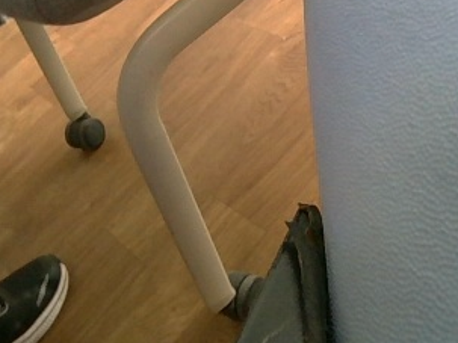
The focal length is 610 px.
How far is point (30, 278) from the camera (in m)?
0.746
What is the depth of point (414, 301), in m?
0.068
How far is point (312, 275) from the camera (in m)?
0.072
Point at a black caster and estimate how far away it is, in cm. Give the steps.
Position in the image: (85, 133)
Endpoints: (68, 124), (101, 141)
Size in pixels = sqrt((101 - 68)^2 + (141 - 124)^2) = 37 px
Physical size: about 5.5 cm
Depth = focal length * physical size / size in pixels = 610 * 5.5 / 37 = 90.7 cm
